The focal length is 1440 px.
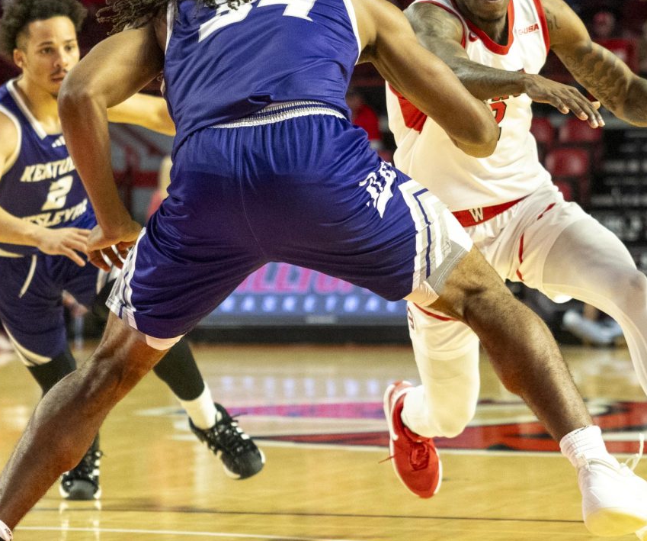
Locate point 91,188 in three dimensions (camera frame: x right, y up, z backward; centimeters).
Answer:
(-58, 20, -361)

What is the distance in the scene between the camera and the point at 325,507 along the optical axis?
5276 mm

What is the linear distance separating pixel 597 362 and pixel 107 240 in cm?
870

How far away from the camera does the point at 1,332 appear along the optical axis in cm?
1627

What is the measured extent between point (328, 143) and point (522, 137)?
1511 millimetres

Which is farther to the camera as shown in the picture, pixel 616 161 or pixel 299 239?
pixel 616 161

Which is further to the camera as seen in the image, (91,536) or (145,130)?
(145,130)

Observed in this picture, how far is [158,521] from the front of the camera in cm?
506

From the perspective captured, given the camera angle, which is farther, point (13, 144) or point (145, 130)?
point (145, 130)

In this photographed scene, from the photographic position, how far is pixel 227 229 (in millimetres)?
3431

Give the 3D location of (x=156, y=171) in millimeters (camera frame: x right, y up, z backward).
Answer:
(-1927, 1144, -16627)

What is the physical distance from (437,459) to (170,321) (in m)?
1.93

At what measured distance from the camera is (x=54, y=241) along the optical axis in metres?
4.88

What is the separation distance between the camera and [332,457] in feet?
21.9

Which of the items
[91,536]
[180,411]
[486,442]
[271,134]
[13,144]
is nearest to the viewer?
[271,134]

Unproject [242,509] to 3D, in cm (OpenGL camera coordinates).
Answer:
(-30, -87, -529)

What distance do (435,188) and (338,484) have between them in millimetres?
1603

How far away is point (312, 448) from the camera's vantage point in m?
7.03

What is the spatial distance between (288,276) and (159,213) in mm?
11067

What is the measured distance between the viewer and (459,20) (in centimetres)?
465

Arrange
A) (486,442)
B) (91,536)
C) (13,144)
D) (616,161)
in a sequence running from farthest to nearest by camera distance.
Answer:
(616,161)
(486,442)
(13,144)
(91,536)

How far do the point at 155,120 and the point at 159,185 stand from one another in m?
10.2

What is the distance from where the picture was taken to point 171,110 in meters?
3.67
